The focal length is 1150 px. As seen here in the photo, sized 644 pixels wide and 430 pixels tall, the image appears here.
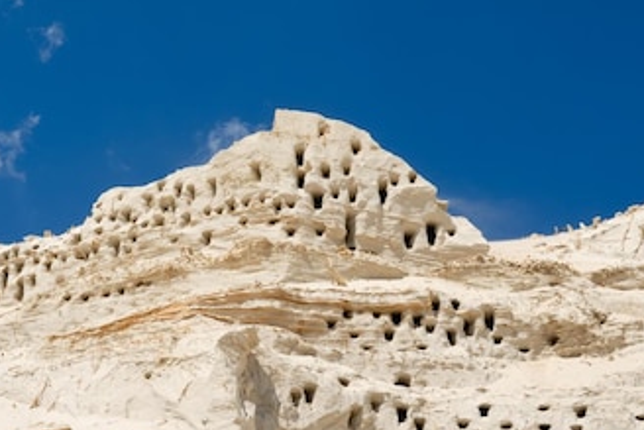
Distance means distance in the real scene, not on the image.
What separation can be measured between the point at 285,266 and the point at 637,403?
9.73 m

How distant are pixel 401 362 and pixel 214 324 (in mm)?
4992

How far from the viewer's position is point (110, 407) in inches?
1010

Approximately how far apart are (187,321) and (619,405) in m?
10.4

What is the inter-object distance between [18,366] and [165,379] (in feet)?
17.1

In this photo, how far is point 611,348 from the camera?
1203 inches

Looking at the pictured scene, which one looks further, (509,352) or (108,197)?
(108,197)

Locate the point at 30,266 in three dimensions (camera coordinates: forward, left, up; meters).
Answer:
(35.41, 9.12, -1.60)

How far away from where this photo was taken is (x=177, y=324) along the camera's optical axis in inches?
1098

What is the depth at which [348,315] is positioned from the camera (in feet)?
101

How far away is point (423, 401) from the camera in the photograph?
2772cm

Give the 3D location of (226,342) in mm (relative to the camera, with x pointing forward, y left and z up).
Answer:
(26073, 2165, -2906)

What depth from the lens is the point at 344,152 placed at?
3610 centimetres

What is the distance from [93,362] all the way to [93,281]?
5859 millimetres

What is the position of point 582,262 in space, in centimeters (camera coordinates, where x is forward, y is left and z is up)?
(3549, -778, -143)

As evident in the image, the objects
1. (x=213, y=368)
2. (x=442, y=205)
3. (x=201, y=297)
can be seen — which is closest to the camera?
(x=213, y=368)

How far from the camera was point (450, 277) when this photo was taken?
33.2 meters

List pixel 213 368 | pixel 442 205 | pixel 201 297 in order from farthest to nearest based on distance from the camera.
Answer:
pixel 442 205 → pixel 201 297 → pixel 213 368

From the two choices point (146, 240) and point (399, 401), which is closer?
point (399, 401)

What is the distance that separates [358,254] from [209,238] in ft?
14.1

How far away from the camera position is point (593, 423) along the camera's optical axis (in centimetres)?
2707

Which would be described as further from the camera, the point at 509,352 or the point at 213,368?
the point at 509,352

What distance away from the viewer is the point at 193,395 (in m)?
25.0
